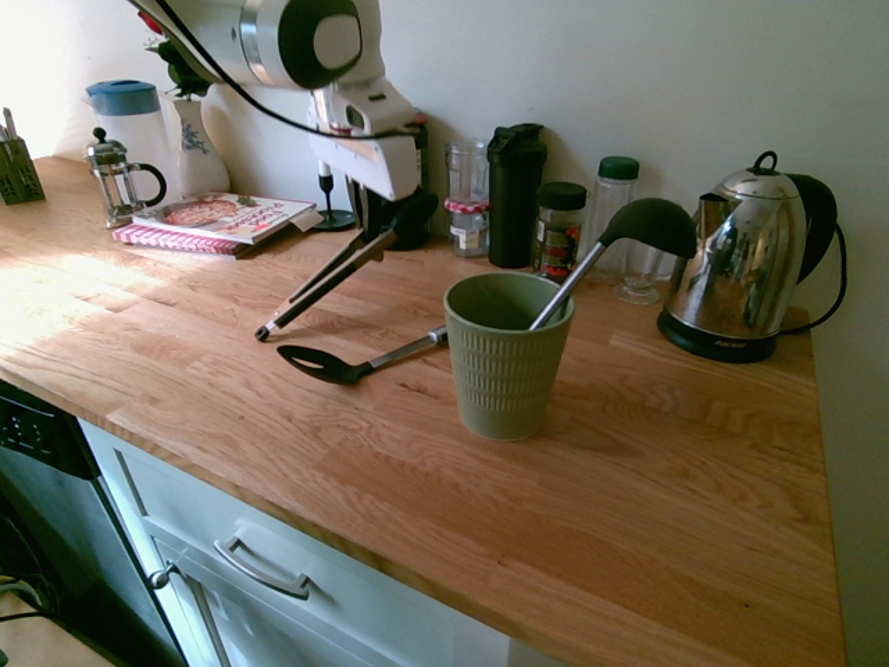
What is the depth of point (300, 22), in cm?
49.4
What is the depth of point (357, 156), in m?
0.667
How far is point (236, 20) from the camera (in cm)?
51.3
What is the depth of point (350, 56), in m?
0.545
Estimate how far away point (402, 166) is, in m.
0.623
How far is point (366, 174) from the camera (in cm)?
66.3
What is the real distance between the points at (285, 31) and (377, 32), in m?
0.132
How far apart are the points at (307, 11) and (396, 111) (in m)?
0.142
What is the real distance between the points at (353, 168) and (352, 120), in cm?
8.3
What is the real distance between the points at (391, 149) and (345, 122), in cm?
6.2
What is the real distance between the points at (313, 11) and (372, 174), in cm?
18.7
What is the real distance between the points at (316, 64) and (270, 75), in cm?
4.7
